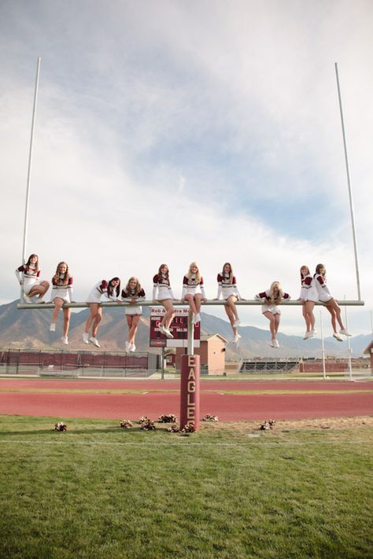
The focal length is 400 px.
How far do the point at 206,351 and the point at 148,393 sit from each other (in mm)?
32760

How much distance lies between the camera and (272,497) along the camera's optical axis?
6570 millimetres

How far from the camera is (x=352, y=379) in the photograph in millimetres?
41781

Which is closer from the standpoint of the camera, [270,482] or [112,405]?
[270,482]

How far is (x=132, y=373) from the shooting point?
164 ft

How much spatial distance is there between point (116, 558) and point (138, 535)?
23.8 inches

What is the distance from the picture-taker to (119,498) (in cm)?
645

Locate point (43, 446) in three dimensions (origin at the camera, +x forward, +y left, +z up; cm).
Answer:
(989, 351, -410)

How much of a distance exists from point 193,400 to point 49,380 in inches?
1163

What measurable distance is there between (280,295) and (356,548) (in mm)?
4757

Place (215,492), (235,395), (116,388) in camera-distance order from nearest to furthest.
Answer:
1. (215,492)
2. (235,395)
3. (116,388)

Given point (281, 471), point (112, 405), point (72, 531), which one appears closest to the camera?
point (72, 531)

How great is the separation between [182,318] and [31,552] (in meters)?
33.8

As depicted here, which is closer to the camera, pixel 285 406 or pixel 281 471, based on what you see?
pixel 281 471

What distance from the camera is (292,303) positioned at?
8.75m

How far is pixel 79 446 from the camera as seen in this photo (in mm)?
9914

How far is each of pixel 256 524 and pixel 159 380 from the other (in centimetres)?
3467

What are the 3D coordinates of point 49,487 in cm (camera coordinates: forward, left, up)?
(688, 235, -355)

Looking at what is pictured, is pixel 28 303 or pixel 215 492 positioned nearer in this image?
pixel 215 492

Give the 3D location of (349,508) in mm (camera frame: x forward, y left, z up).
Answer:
(6168, -2502, -3509)

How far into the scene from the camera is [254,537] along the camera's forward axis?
17.2 feet

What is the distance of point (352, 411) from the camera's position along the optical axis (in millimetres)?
18234

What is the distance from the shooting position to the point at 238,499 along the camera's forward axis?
6477 mm
